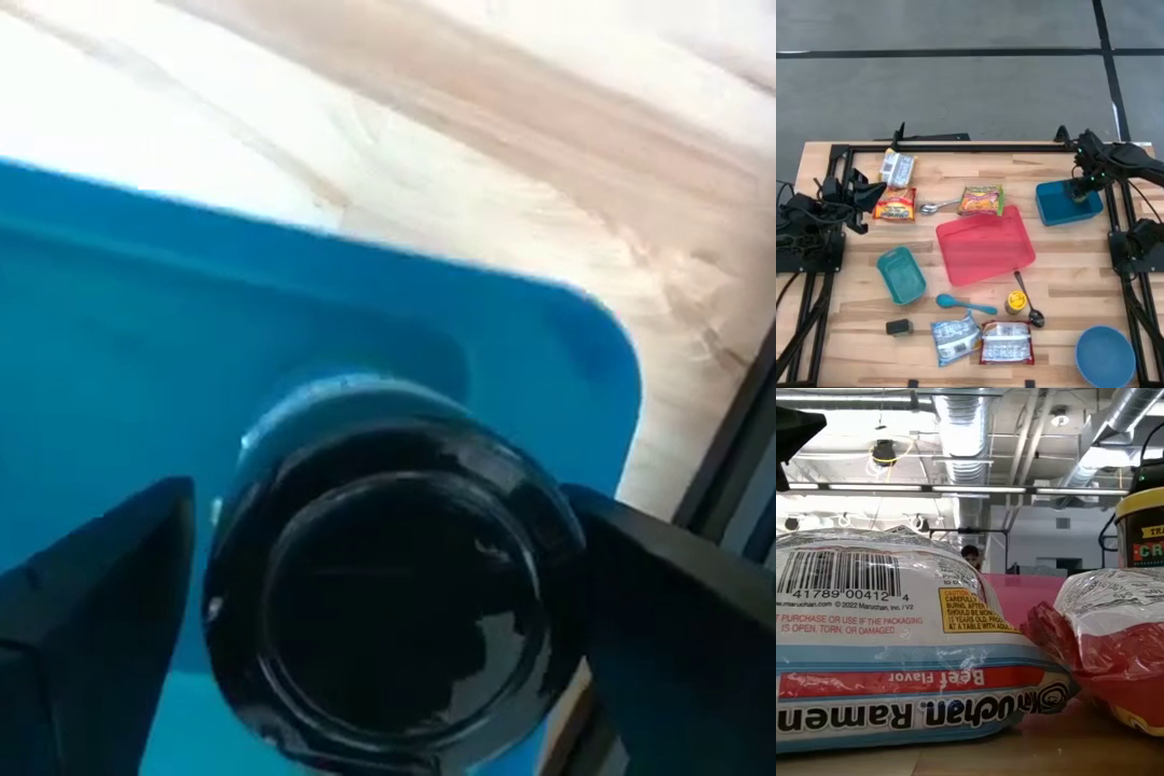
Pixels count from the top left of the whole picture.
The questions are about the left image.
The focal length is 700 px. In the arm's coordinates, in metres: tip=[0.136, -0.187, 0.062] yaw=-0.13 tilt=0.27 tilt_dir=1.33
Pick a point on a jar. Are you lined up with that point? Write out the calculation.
Jar: at (388, 583)
Where the gripper would land: (380, 512)
Error right in the picture ≈ -0.002 m
Error up in the picture ≈ 0.000 m
Picture right, in the arm's axes = (cos(yaw), sin(yaw)) = (cos(-0.13), sin(-0.13)) = (0.992, -0.130)
Picture up, in the arm's axes = (-sin(yaw), cos(yaw)) = (0.130, 0.992)
Move = error right × picture right + error up × picture up = -0.002 × (0.992, -0.130) + 0.000 × (0.130, 0.992) = (-0.002, 0.000) m
Target = tip + move = (0.136, -0.187) + (-0.002, 0.000) = (0.134, -0.187) m
Distance to move = √((-0.002)² + 0.000²) = 0.002 m
Lined up (within 0.02 m)? 0.002 < 0.02, so yes
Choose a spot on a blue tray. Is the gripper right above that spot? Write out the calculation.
Blue tray: at (9, 343)
Where the gripper would land: (380, 512)
Error right in the picture ≈ -0.086 m
Error up in the picture ≈ 0.024 m
Picture right, in the arm's axes = (cos(yaw), sin(yaw)) = (cos(-0.13), sin(-0.13)) = (0.992, -0.130)
Picture up, in the arm's axes = (-sin(yaw), cos(yaw)) = (0.130, 0.992)
Move = error right × picture right + error up × picture up = -0.086 × (0.992, -0.130) + 0.024 × (0.130, 0.992) = (-0.082, 0.035) m
Target = tip + move = (0.136, -0.187) + (-0.082, 0.035) = (0.054, -0.152) m
Distance to move = √((-0.082)² + 0.035²) = 0.089 m
Lined up (within 0.02 m)? 0.089 ≥ 0.02, so no
